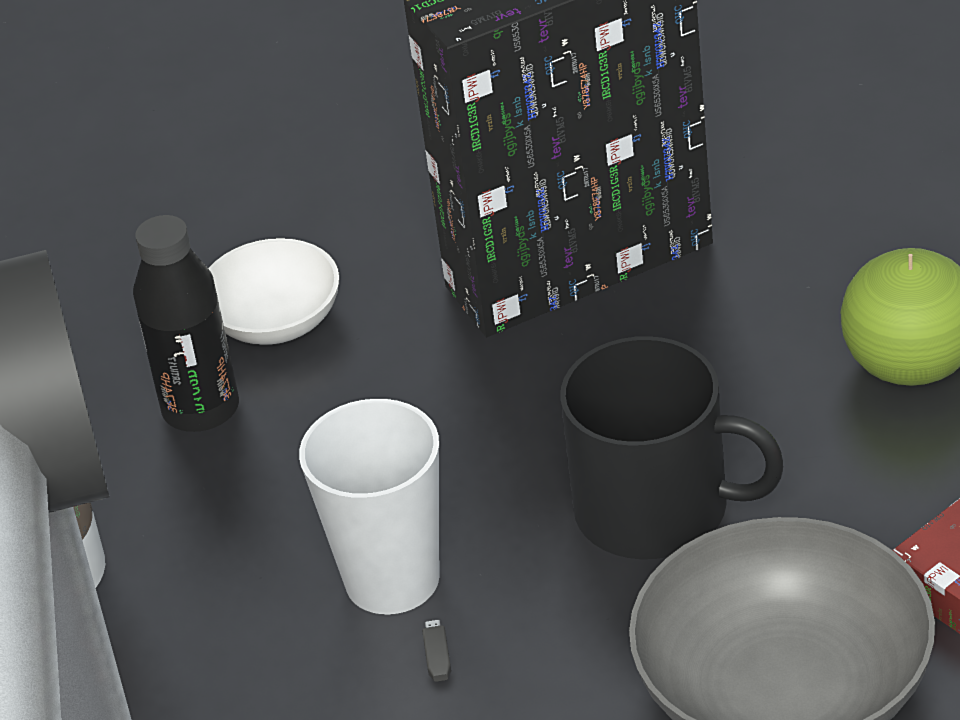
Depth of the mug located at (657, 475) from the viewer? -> 1.70 meters
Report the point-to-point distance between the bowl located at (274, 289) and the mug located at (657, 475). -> 0.35 meters
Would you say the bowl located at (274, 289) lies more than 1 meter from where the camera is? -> Yes
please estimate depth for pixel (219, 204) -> 2.02 meters
